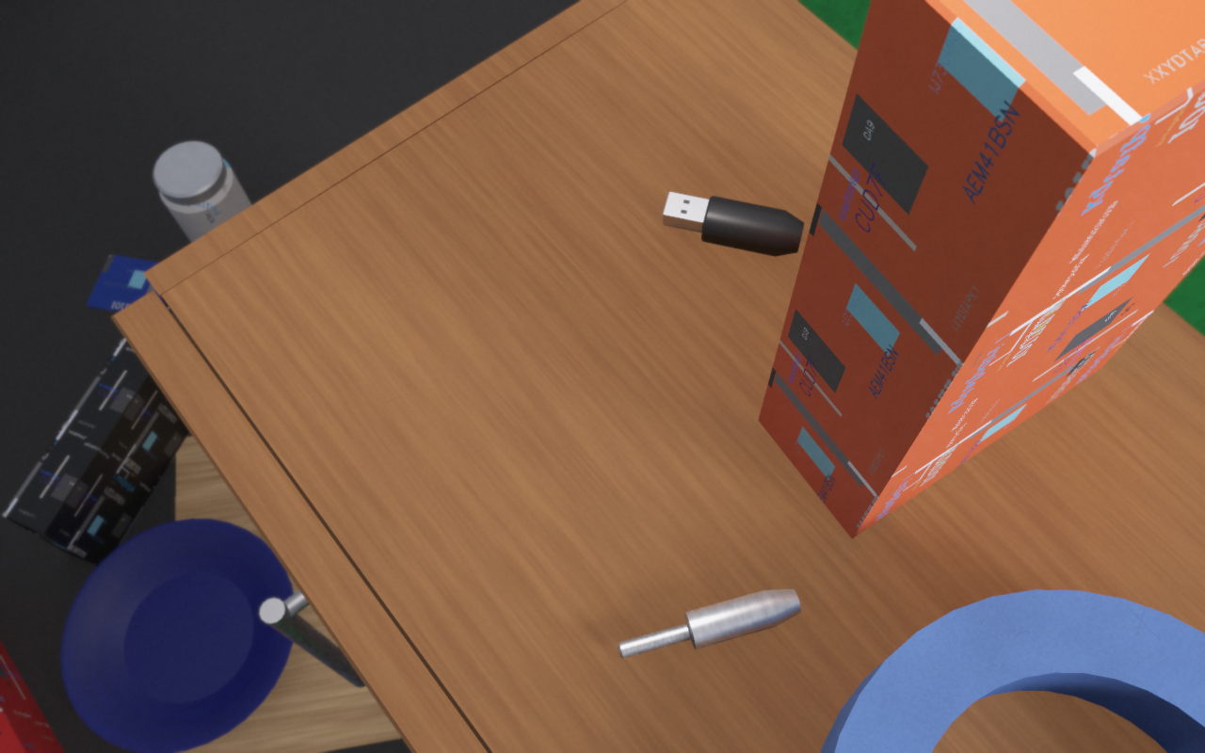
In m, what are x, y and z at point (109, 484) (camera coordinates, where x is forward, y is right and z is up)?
(0.803, -0.372, -0.081)

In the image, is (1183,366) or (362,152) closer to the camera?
(1183,366)

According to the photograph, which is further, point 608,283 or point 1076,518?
point 608,283

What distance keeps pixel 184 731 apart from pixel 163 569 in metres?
0.128

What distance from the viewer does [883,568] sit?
269 mm

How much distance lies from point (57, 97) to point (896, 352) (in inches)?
41.83

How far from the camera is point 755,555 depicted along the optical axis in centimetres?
27.1

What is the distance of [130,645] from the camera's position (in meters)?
0.804

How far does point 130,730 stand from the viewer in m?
0.764

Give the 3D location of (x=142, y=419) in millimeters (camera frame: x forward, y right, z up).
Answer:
(814, -351, -33)

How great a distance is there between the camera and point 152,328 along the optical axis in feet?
0.998

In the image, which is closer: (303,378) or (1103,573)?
(1103,573)

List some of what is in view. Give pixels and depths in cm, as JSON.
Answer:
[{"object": "plug", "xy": [721, 621], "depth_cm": 25.5}, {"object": "box", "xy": [102, 462], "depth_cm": 78.5}]

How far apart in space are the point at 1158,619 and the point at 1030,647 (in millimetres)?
30

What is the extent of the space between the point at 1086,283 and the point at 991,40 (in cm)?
6.7

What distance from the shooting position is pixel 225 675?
792mm

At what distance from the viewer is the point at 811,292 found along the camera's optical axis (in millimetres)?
216

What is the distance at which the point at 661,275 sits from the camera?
1.008ft
